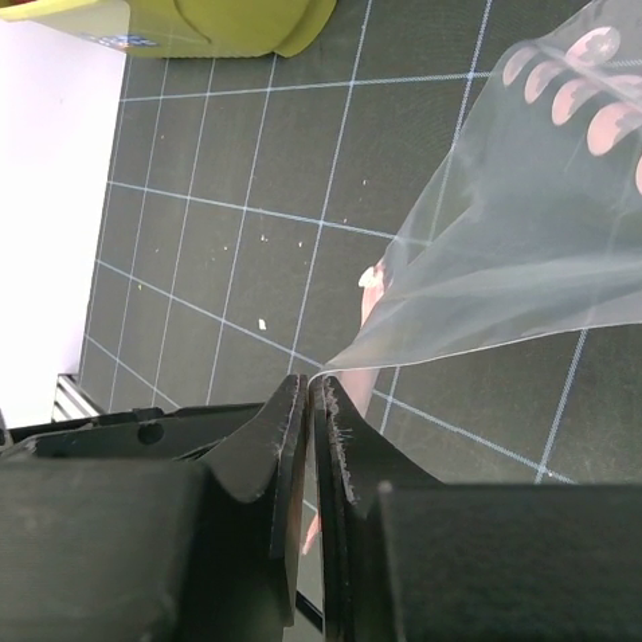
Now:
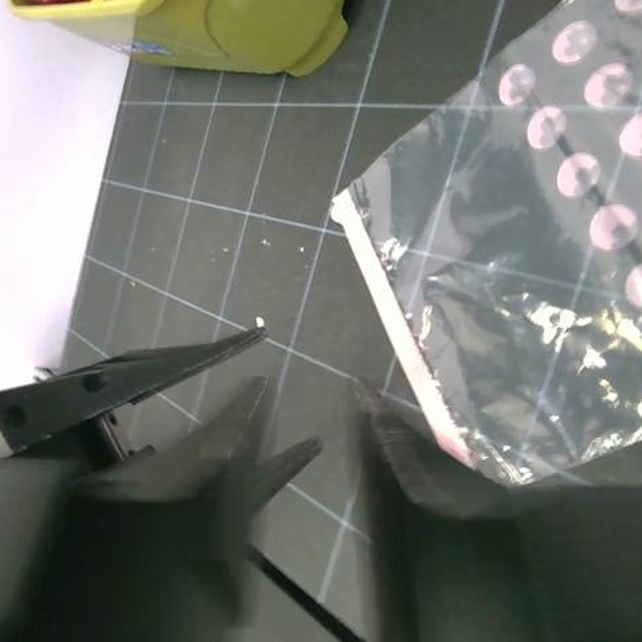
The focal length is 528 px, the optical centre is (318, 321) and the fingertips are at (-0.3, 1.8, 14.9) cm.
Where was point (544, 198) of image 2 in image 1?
[565, 169]
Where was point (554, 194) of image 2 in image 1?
[579, 158]
